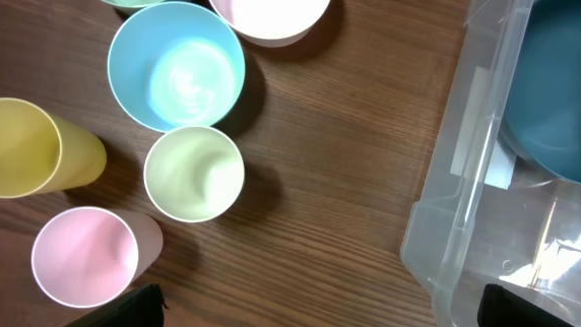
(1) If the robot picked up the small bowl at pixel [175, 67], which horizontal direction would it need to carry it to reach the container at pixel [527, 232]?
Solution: right
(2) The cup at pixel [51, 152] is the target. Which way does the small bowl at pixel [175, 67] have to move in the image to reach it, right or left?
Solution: left
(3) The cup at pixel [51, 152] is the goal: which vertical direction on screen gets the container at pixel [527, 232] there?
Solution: up
